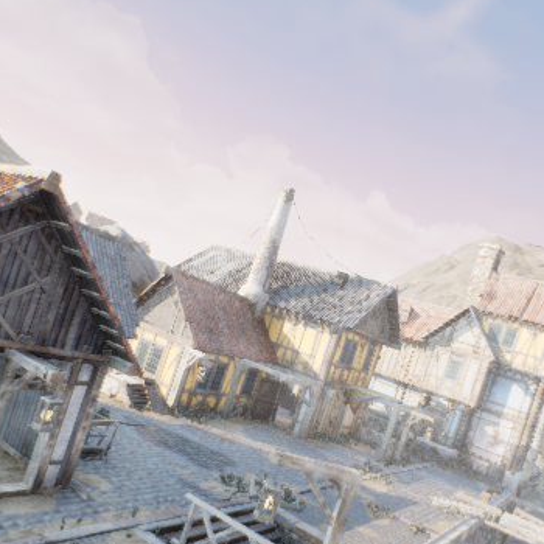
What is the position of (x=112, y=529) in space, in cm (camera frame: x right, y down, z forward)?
(-311, 508, 935)

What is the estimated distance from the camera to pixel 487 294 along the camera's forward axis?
3180 centimetres

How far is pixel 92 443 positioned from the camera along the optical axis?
14.0 metres

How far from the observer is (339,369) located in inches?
993

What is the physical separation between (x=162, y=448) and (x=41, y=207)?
9.43m

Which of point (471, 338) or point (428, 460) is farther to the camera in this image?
point (471, 338)

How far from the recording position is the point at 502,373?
1180 inches

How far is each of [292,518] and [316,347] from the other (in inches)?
486

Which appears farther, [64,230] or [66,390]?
[66,390]

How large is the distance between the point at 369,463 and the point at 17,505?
16.6 meters

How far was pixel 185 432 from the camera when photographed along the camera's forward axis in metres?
18.2

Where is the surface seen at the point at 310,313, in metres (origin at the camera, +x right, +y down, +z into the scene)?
(1.99, 2.25, 25.10)

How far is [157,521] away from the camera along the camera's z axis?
10278 millimetres

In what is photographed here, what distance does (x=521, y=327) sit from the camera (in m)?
29.6

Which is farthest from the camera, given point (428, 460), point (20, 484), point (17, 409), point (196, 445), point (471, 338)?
point (471, 338)

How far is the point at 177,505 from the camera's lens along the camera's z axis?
11.5 meters

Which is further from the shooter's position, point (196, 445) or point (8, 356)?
point (196, 445)

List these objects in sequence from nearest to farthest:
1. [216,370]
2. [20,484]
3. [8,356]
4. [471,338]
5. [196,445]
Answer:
1. [8,356]
2. [20,484]
3. [196,445]
4. [216,370]
5. [471,338]

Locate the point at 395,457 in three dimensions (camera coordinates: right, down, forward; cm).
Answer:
(692, 1045, 2631)

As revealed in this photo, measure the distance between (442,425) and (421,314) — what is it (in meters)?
8.64

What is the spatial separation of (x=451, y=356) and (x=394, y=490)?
46.3 ft

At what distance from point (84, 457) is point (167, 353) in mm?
9053

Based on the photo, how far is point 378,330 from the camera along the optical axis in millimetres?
27385
